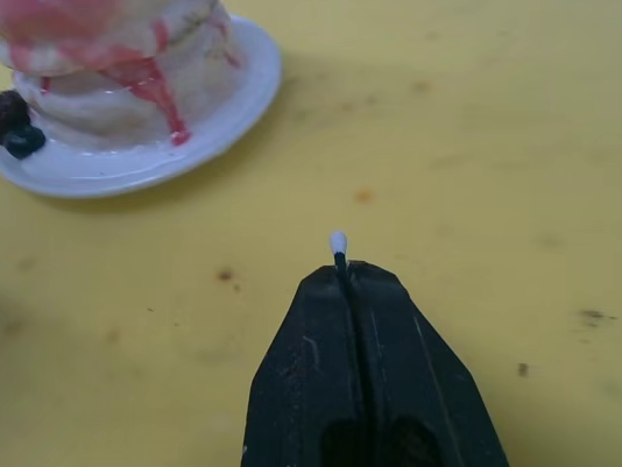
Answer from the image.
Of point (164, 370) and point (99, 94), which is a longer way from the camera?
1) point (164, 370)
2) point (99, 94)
2)

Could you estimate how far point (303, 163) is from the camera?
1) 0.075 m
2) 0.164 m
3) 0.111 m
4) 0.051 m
2)

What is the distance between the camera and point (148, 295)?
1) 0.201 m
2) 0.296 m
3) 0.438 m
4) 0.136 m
4)

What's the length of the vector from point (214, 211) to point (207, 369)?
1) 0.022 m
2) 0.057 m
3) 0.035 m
2)

